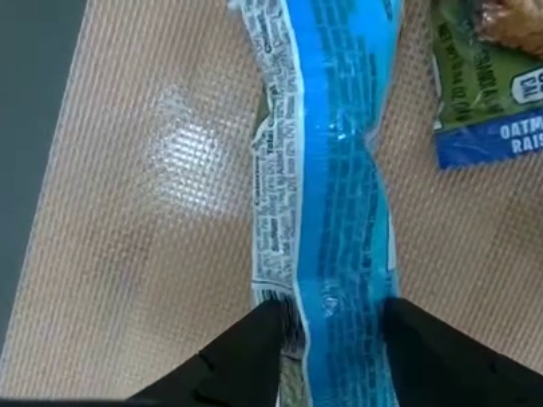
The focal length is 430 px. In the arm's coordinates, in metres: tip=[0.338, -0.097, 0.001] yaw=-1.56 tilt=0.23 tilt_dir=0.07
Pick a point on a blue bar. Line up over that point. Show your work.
Blue bar: pixel (327, 201)
Going straight down, the gripper lands at: (337, 320)
Gap right in the picture ≈ -0.004 m
Gap up in the picture ≈ 0.030 m
Picture right, in the arm's axes = (cos(yaw), sin(yaw)) = (cos(-1.56), sin(-1.56)) = (0.011, -1.000)
Picture up, in the arm's axes = (-sin(yaw), cos(yaw)) = (1.000, 0.011)
Move = gap right × picture right + gap up × picture up = -0.004 × (0.011, -1.000) + 0.030 × (1.000, 0.011) = (0.030, 0.004) m
New position = tip + move = (0.338, -0.097) + (0.030, 0.004) = (0.368, -0.093) m
Distance to move = √(0.030² + 0.004²) = 0.030 m
Already lined up (within 0.02 m)? 0.030 ≥ 0.02, so no
